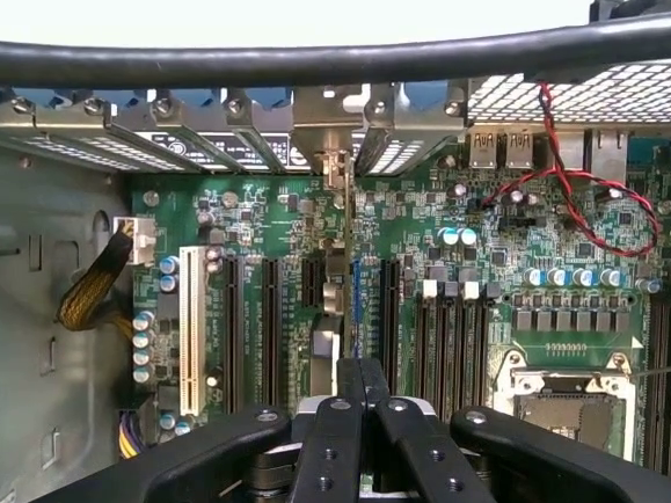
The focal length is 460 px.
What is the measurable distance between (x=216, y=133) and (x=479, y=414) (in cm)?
11.3

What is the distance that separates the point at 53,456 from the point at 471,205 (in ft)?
0.728

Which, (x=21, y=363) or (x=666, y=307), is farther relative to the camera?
(x=666, y=307)

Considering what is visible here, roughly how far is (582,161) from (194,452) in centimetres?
20.5

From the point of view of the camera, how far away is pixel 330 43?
0.086 meters

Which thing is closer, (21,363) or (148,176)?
(21,363)

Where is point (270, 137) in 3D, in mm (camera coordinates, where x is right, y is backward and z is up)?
(-22, -153, 38)

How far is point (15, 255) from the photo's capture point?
0.160 metres

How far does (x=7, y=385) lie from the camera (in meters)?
0.158

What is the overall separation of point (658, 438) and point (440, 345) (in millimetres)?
129

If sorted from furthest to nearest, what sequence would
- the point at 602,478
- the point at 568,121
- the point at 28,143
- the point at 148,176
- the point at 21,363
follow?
the point at 148,176
the point at 568,121
the point at 21,363
the point at 28,143
the point at 602,478

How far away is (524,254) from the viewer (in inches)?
9.47

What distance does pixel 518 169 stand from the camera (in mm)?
235

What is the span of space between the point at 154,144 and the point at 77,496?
0.383ft

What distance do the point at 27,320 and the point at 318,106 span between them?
5.37 inches

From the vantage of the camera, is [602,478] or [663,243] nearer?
[602,478]

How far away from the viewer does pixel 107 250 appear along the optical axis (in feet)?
0.598

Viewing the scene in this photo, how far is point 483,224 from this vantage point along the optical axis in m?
0.240

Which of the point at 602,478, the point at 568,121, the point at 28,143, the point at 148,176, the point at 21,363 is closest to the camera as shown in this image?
the point at 602,478

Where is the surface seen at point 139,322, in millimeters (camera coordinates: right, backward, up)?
(-101, -232, -37)

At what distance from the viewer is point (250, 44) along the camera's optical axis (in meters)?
0.086

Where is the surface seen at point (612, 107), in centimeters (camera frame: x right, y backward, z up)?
(10.7, -17.7, 5.6)

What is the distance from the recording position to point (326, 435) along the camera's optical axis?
97 millimetres
